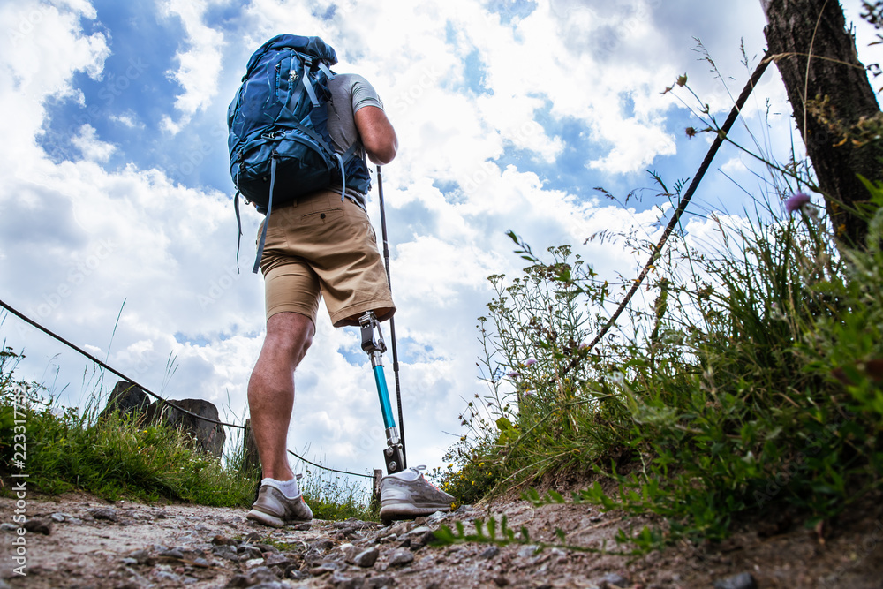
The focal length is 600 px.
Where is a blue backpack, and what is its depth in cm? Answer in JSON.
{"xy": [287, 128], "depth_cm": 191.5}
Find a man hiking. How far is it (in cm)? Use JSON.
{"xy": [349, 291], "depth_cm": 196.2}
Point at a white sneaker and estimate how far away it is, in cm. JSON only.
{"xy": [411, 495], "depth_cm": 180.0}
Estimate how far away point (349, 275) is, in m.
1.977
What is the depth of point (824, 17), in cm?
138.7
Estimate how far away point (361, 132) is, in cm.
203.4
